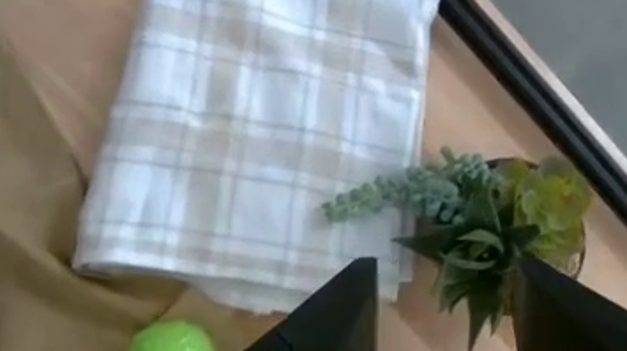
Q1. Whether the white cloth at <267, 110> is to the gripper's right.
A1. No.

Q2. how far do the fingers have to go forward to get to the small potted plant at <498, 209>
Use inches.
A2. 9

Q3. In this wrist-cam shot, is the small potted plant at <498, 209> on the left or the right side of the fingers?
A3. right

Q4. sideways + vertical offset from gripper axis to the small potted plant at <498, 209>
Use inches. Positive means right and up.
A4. (2, -3)

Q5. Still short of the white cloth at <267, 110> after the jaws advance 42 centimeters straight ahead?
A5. No.

